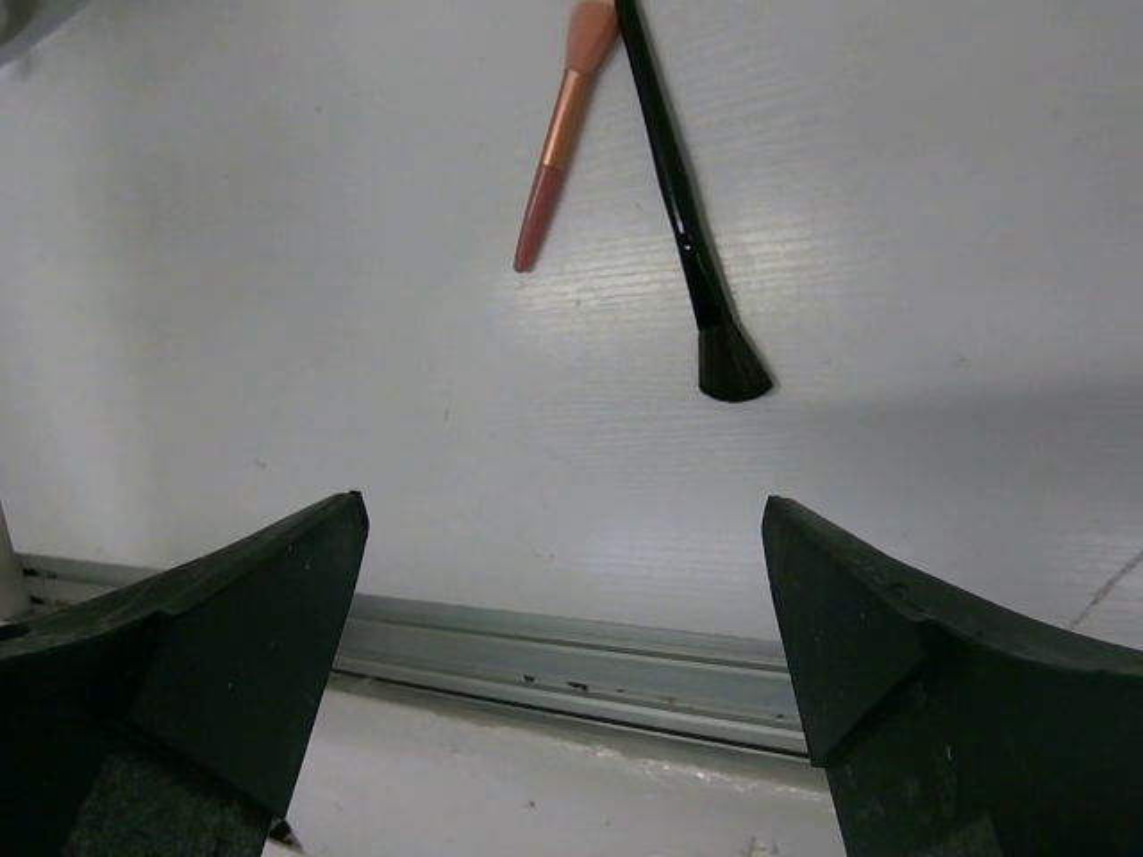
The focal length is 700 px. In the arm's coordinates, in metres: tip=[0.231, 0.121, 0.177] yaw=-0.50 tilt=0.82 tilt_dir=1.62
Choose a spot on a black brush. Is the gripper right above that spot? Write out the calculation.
Black brush: pixel (733, 374)
Going straight down, the gripper lands at: (770, 402)
Offset right in the picture ≈ -0.013 m
Offset up in the picture ≈ 0.012 m
Picture right, in the arm's axes = (cos(yaw), sin(yaw)) = (cos(-0.50), sin(-0.50)) = (0.878, -0.479)
Picture up, in the arm's axes = (-sin(yaw), cos(yaw)) = (0.479, 0.878)
Move = offset right · picture right + offset up · picture up = -0.013 · (0.878, -0.479) + 0.012 · (0.479, 0.878) = (-0.006, 0.017) m
Goal = tip + move = (0.231, 0.121) + (-0.006, 0.017) = (0.225, 0.138) m
Length of the move = √((-0.006)² + 0.017²) = 0.018 m
Lined up (within 0.02 m)? 0.018 < 0.02, so yes
